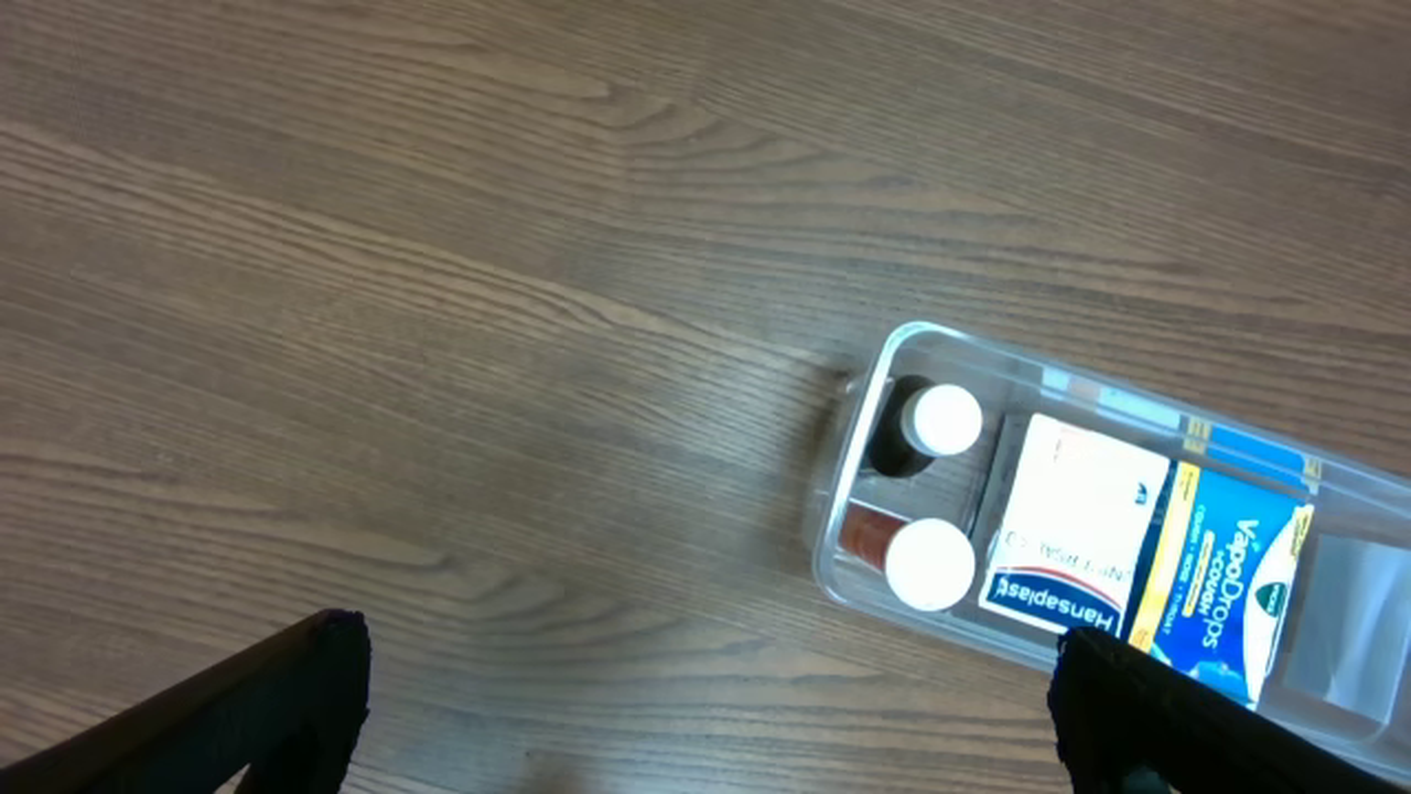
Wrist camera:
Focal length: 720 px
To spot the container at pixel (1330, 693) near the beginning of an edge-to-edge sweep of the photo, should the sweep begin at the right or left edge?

Right.

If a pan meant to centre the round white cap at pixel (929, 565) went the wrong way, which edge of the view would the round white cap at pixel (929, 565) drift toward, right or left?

Right.

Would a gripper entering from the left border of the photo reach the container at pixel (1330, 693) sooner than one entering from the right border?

No.

